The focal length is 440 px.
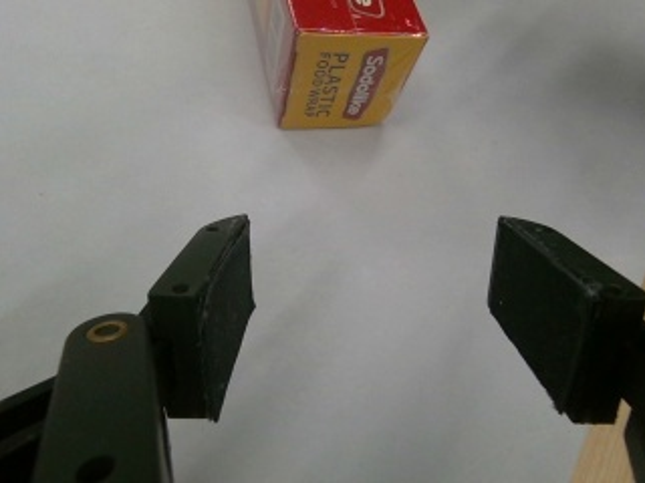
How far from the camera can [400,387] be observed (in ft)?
0.526

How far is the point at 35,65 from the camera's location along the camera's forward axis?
0.598 ft

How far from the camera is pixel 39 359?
13.9 centimetres

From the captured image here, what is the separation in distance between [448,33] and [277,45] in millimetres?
125

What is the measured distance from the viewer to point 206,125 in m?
0.189

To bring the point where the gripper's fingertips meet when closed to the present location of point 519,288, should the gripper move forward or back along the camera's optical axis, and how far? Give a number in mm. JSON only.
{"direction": "back", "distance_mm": 20}

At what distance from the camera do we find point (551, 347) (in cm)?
8.1

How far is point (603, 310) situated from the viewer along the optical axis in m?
0.069

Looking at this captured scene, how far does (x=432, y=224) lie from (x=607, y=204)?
10.3cm

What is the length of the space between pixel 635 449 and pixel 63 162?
18.9 centimetres

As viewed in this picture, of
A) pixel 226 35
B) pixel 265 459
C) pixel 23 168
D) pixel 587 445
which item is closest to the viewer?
pixel 265 459

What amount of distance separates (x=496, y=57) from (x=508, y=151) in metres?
0.068

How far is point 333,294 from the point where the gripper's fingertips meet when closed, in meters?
0.061

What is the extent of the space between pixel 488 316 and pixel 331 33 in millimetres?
127

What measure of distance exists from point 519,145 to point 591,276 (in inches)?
6.72

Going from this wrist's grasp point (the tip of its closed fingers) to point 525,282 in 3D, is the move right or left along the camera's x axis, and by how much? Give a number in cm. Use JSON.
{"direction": "right", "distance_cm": 3.0}

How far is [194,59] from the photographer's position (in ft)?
0.662

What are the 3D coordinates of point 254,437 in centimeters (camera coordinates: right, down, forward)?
(-2.2, 6.4, 14.3)

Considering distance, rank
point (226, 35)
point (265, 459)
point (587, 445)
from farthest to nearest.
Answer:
point (226, 35), point (587, 445), point (265, 459)

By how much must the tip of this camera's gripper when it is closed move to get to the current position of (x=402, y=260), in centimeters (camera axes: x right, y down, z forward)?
(2.2, 0.6, 7.1)

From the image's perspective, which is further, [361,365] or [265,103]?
[265,103]

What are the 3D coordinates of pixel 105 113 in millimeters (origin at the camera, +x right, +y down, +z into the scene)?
(-89, -53, 180)

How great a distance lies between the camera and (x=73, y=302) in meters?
0.148

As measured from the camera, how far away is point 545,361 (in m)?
0.083

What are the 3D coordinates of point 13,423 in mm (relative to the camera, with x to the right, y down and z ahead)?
(-45, 27, 64)

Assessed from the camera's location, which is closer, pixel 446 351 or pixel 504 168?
pixel 446 351

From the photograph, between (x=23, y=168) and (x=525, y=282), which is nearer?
(x=525, y=282)
